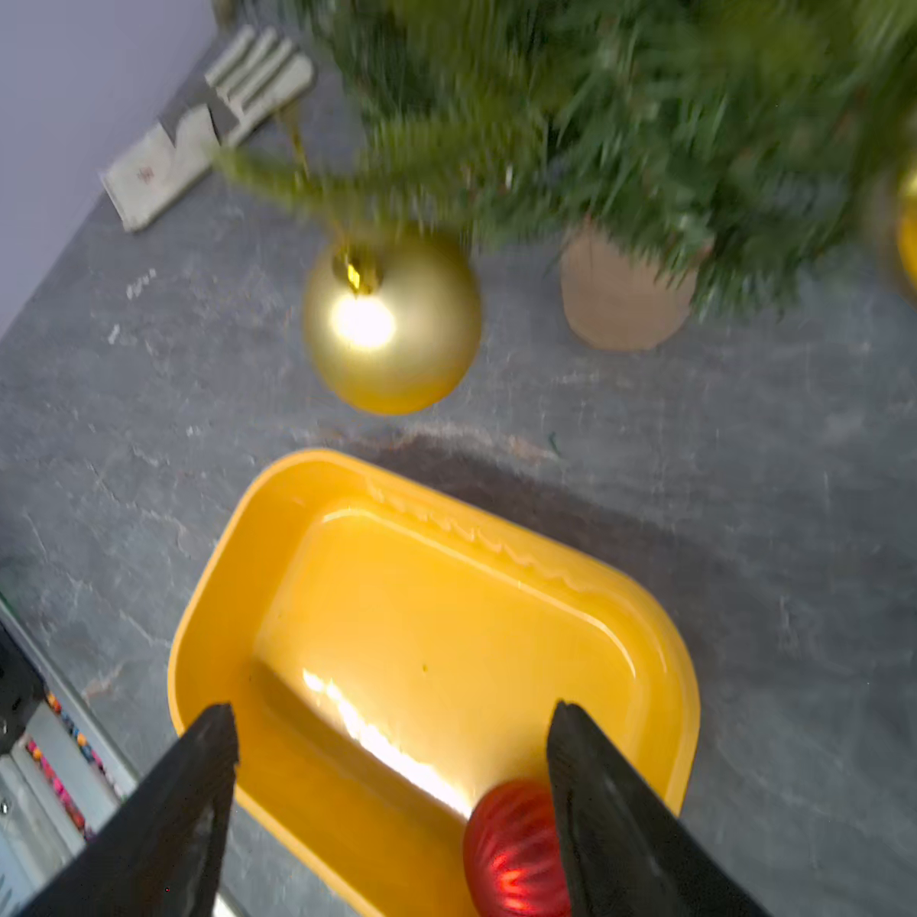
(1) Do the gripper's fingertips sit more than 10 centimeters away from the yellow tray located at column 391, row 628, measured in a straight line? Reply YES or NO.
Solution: YES
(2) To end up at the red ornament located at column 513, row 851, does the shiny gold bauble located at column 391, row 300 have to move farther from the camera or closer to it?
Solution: farther
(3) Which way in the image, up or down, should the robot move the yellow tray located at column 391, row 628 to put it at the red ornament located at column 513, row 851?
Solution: down
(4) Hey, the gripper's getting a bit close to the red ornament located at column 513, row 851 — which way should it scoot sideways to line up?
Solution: right
